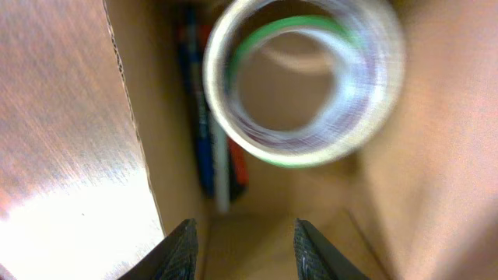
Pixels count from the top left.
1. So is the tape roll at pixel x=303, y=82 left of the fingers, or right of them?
right
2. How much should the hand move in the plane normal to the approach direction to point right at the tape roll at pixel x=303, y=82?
4.3 centimetres right, then 3.0 centimetres up
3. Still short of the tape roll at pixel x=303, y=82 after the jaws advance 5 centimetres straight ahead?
Yes
